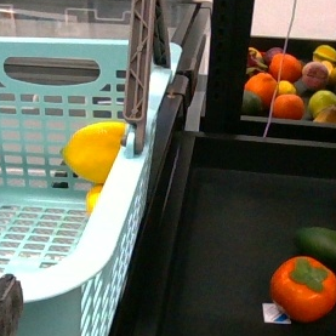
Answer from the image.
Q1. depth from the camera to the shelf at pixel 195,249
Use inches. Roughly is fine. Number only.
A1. 29

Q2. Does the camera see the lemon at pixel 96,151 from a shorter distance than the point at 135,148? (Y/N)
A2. N

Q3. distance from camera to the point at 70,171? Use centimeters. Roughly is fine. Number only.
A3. 55

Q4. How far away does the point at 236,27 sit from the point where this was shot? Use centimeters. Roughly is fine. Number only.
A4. 88

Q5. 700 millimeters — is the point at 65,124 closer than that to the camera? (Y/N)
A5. Y

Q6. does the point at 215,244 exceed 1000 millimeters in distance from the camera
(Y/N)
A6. N

